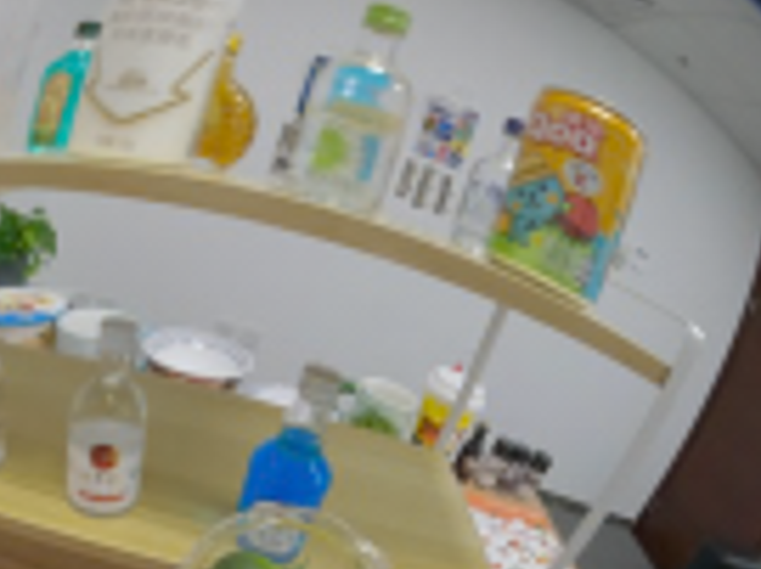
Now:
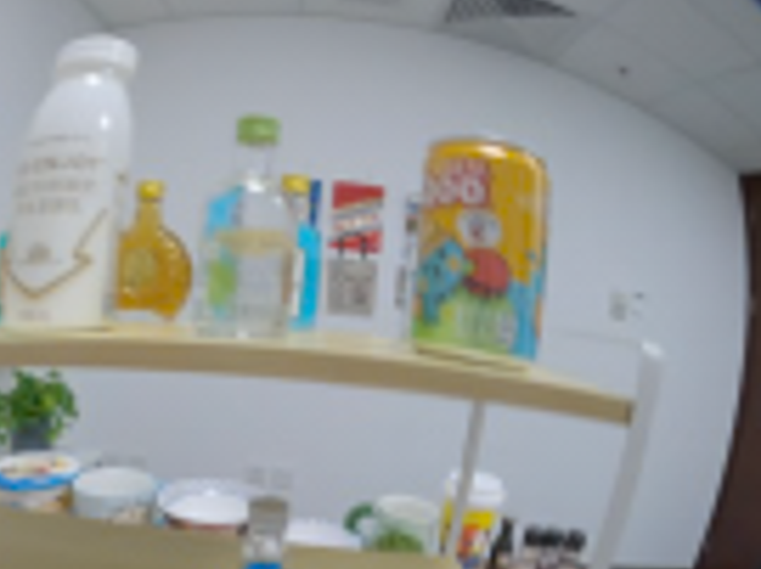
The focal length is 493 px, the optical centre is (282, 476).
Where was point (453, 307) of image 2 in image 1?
[543, 236]
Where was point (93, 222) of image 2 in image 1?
[198, 61]
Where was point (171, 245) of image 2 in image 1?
[240, 99]
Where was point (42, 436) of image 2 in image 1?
[18, 272]
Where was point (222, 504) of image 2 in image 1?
[209, 357]
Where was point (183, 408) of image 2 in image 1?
[163, 256]
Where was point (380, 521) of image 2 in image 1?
[360, 400]
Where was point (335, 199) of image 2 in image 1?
hidden
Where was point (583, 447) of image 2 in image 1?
[554, 373]
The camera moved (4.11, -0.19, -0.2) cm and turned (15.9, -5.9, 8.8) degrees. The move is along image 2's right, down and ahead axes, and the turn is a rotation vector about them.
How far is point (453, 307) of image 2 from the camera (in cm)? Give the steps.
In image 1: (543, 236)
Lens distortion: too large to triangulate
Depth ≈ 16.7 cm
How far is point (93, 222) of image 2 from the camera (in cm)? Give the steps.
In image 1: (198, 61)
Lens distortion: too large to triangulate
Depth ≈ 17.1 cm
